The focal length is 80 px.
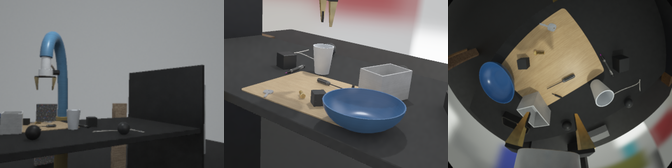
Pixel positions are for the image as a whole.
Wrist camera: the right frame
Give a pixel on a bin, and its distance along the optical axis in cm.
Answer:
(539, 106), 30.8 cm

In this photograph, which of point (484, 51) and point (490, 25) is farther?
point (484, 51)

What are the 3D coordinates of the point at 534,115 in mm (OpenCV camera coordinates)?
(-128, 154, 382)

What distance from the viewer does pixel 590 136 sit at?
1.975m

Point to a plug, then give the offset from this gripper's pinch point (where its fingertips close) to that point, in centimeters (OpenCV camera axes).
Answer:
(557, 96), offset (0.5, -0.2, 21.1)

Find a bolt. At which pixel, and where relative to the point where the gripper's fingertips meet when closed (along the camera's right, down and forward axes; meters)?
(538, 52), offset (-0.055, -0.153, 0.120)

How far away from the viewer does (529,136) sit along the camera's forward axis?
0.583 metres

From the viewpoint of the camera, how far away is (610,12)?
0.612ft

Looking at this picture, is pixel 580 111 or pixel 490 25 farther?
pixel 490 25

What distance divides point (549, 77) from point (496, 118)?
1.850 ft

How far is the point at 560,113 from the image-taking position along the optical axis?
419 mm

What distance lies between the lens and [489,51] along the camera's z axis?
99.8 centimetres

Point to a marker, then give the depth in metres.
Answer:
(607,66), 0.282 metres

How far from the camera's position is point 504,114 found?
1.319 ft

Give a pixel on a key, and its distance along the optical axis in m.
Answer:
(549, 26), 0.223 m

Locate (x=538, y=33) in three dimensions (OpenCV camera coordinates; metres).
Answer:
(-0.069, -0.163, 0.236)

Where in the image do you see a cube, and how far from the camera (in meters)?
(523, 63), 0.252 meters

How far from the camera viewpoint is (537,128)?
19.85 inches

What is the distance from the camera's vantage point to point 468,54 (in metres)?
0.755

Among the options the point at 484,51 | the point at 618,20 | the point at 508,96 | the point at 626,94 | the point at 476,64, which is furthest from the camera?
the point at 476,64

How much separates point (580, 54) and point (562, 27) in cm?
11.1

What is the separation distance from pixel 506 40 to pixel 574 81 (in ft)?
1.006

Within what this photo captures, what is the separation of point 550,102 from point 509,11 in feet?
4.437
